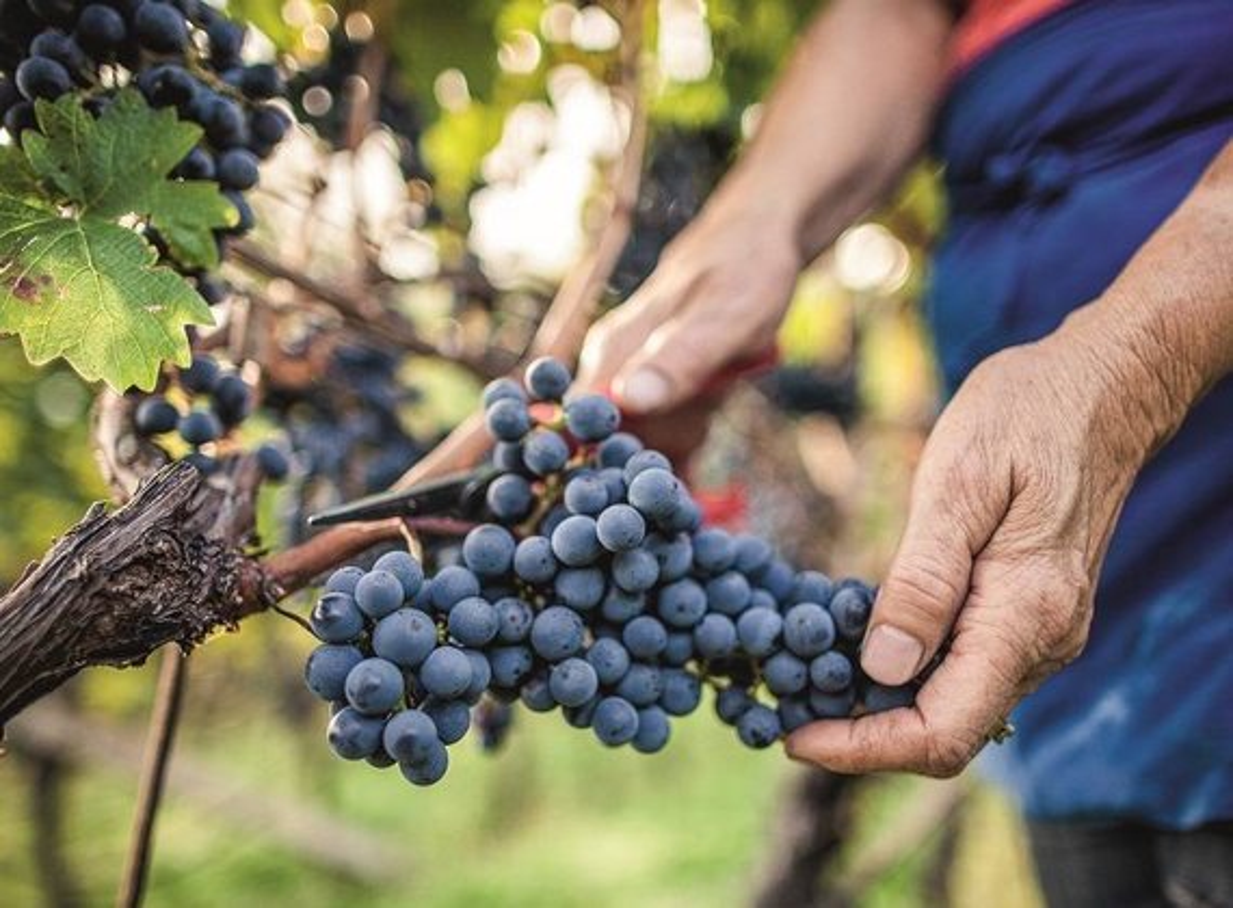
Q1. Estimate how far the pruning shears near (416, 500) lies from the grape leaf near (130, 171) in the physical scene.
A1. about 0.115m

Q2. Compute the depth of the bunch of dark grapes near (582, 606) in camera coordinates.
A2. about 0.396m

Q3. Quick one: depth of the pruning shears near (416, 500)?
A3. about 0.421m

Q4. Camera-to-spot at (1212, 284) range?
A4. about 0.400m

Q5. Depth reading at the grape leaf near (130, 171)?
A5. about 0.393m

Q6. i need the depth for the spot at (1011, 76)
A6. about 0.510m

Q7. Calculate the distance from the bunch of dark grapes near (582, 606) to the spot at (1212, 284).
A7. about 0.188m

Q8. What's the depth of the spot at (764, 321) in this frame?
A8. about 0.525m

